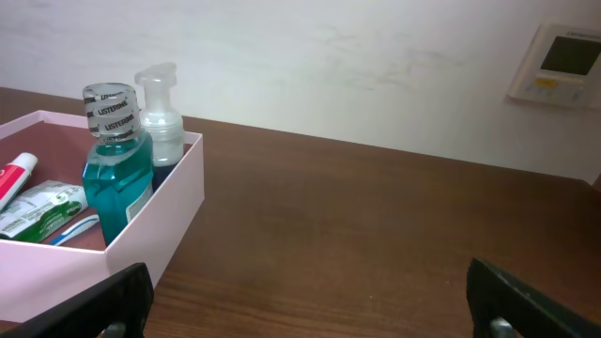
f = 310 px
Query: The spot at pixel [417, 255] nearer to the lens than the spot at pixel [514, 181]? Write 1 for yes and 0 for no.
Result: 1
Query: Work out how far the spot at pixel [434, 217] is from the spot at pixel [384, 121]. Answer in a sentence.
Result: In the real scene, the spot at pixel [434, 217] and the spot at pixel [384, 121] are separated by 0.238 meters, point to point.
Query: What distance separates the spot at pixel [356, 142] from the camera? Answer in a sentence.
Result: From the look of it, the spot at pixel [356, 142] is 0.634 meters from the camera.
